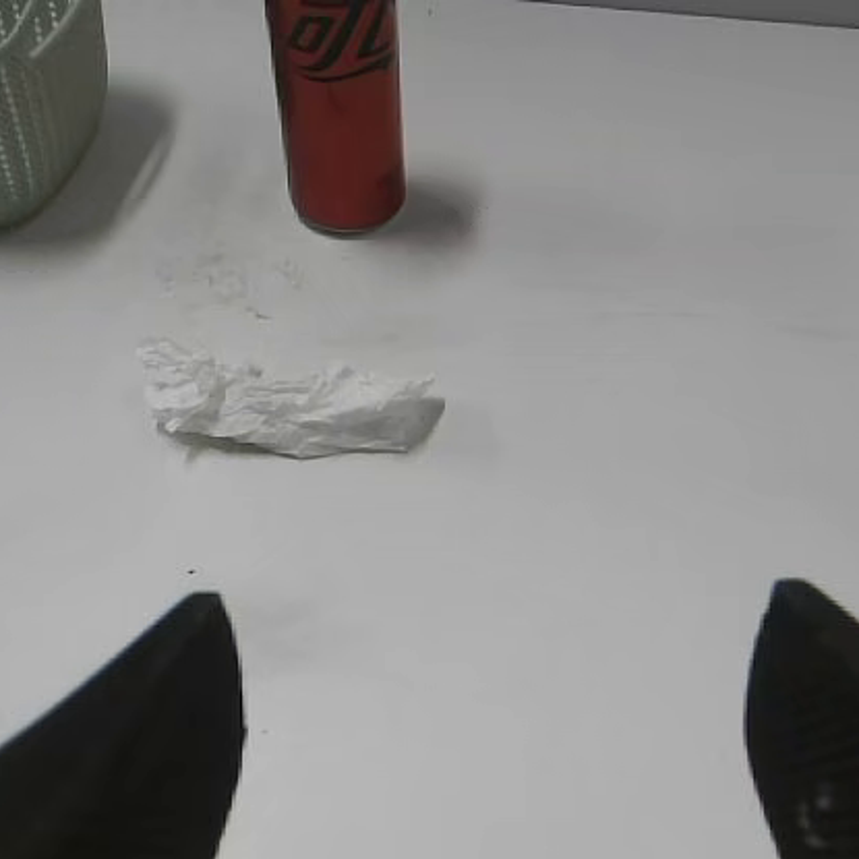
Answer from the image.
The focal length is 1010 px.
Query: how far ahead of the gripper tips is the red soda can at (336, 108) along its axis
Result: 35 centimetres
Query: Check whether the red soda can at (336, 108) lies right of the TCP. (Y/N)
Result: N
